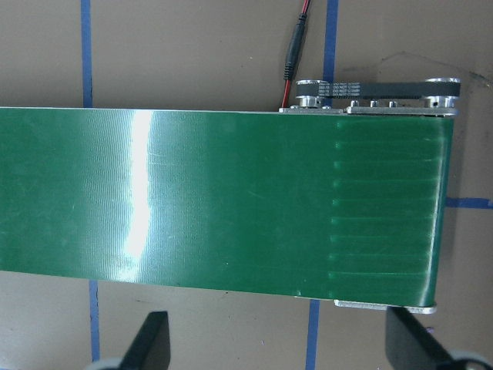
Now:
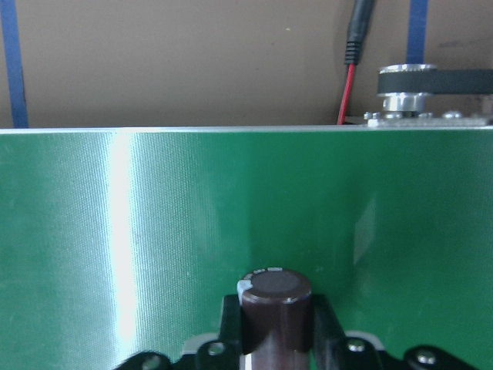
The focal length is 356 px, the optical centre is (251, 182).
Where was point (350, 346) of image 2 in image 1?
on the gripper
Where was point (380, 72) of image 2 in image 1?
[298, 83]
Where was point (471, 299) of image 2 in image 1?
[339, 213]
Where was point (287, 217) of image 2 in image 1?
[236, 161]
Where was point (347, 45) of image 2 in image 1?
[285, 68]
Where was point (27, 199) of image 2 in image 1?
[95, 146]
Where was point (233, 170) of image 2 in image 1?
[207, 133]
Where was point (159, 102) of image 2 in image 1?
[172, 99]
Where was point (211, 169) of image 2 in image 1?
[195, 133]
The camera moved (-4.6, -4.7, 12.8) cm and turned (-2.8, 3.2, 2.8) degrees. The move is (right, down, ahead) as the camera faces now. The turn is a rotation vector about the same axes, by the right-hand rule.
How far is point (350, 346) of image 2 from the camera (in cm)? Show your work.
In image 1: it moves with the camera, so can't triangulate
Estimated depth: about 11.1 cm
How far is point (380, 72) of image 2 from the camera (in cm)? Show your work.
In image 1: (298, 83)
Lens distortion: small
With the camera's turn undone = (298, 83) rotated by (2.8, -3.2, -2.8) degrees = (273, 63)
Disparity in x = 273 - 380 = -107 px
Pixels from centre = 273 - 251 = 22 px
Depth = (focal length * move right - pixels from centre * move ahead) / disparity = (356 * (-4.6) - 22 * 12.8) / (-107) = (-1637.6 - 281.6) / (-107) = -1919.2 / (-107) = 17.9 cm
